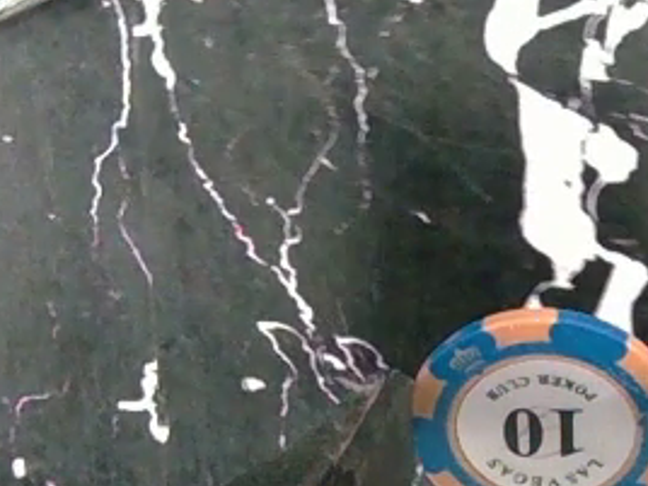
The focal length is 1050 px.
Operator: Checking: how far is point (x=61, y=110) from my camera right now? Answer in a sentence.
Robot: Seen from the camera, point (x=61, y=110) lies at a depth of 17.8 cm.
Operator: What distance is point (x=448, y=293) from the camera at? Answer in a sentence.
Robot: The distance between the lens and point (x=448, y=293) is 17.0 cm.
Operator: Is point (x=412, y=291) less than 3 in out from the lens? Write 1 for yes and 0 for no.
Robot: 0
